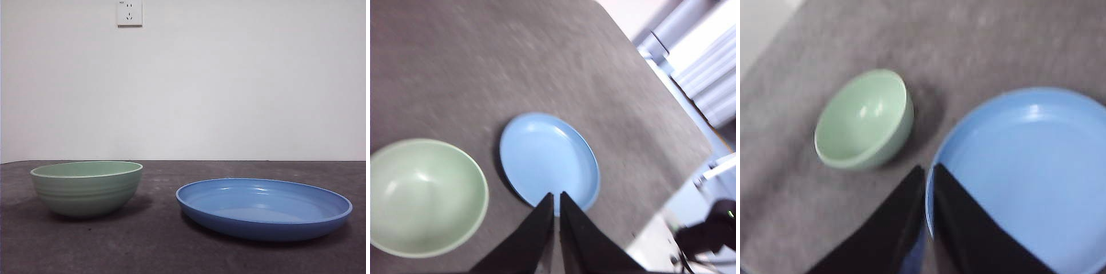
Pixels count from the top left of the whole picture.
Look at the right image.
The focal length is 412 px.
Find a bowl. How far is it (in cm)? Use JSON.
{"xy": [864, 118], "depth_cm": 56.4}
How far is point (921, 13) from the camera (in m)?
0.664
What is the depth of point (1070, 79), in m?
0.448
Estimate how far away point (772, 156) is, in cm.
63.2
